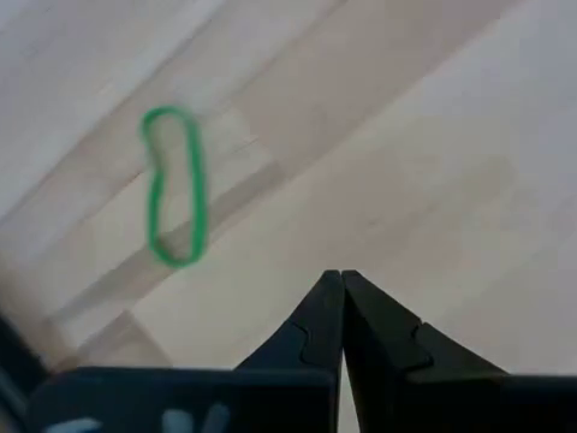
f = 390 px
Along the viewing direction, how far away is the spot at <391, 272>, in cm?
18 cm.

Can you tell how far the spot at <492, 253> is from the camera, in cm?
17 cm.

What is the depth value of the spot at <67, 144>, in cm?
19 cm.

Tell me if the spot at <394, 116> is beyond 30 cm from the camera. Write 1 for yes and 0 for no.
0

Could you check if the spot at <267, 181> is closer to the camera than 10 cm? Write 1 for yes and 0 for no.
0

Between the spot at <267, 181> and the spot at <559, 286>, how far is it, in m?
0.14 m.

